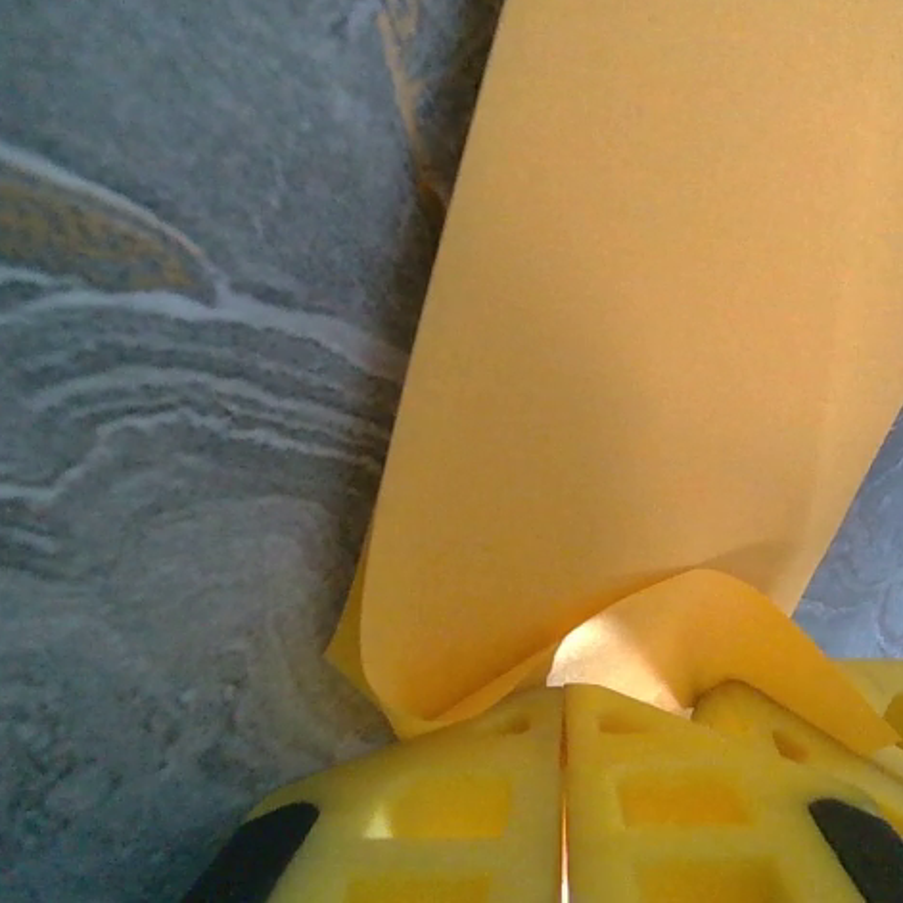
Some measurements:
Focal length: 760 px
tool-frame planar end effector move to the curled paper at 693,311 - 0.5 in to the right; 2.0 in up.
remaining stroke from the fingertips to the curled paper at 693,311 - 0.3 in.
